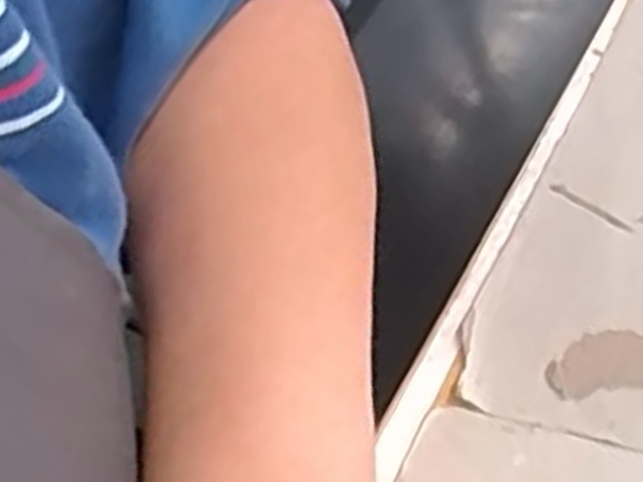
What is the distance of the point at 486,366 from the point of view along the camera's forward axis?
1.009 feet

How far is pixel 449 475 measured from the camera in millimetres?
282

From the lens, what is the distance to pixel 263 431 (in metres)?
0.24

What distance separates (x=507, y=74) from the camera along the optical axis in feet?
7.02

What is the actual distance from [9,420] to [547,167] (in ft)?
0.73

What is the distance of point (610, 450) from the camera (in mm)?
276

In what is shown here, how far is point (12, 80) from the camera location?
208 mm

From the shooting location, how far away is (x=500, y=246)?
0.35 metres

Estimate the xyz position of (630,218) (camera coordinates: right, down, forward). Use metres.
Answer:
(0.103, -0.008, 0.339)

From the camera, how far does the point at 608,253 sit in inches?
13.23

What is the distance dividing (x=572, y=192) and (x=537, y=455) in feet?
0.37

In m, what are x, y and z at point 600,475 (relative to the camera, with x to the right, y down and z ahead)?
(0.075, 0.064, 0.272)

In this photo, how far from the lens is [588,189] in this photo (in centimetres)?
35.6

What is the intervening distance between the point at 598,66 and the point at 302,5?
0.441 ft

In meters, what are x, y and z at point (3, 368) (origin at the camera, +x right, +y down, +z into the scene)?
(-0.055, 0.024, 0.206)
